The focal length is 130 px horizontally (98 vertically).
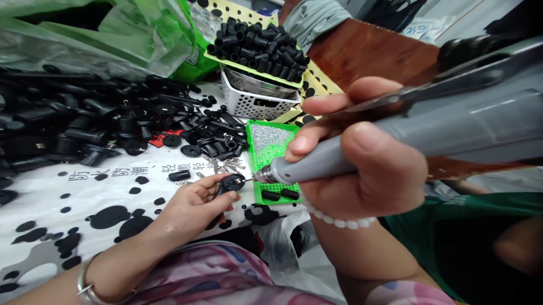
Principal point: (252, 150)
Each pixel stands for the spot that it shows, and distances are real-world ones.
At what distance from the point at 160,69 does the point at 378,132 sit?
40.3cm

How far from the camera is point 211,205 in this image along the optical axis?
0.15 meters

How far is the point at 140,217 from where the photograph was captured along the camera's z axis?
17.4 cm

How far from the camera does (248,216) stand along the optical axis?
218 millimetres

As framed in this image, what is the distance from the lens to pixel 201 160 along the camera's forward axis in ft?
0.84

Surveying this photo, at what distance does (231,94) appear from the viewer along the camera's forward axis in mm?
284

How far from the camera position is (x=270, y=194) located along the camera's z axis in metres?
0.22

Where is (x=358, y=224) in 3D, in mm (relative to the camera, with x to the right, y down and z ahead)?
(81, 75, 101)

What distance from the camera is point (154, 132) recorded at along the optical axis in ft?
0.86

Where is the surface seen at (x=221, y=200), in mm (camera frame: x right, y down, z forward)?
(-38, 81, 164)

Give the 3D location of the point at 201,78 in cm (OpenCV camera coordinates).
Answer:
(-16.0, -30.3, 41.4)

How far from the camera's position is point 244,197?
23.6 centimetres

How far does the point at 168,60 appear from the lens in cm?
27.9
